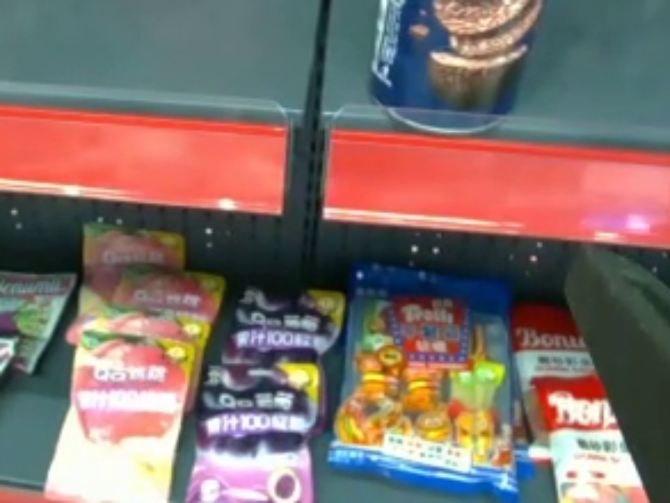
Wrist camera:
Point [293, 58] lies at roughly 15.0 in from the camera.
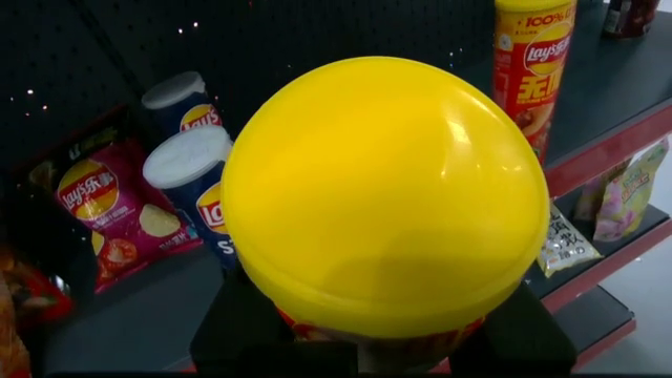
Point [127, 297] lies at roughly 18.4 in from the camera.
